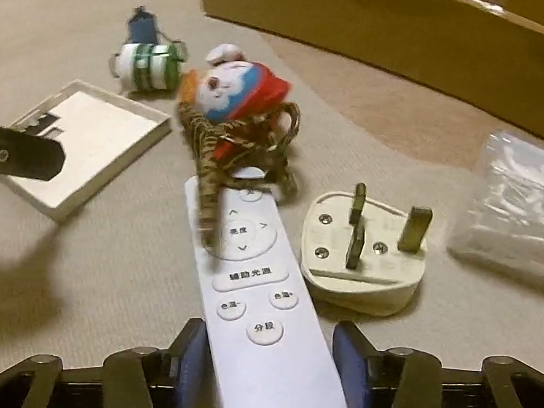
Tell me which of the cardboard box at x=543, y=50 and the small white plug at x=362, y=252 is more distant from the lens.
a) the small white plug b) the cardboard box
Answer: b) the cardboard box
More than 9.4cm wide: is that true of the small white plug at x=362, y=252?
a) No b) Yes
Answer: a) No
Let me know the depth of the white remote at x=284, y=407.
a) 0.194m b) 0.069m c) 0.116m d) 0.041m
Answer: c) 0.116m
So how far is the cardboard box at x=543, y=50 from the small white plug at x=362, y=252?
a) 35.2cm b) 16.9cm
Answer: b) 16.9cm
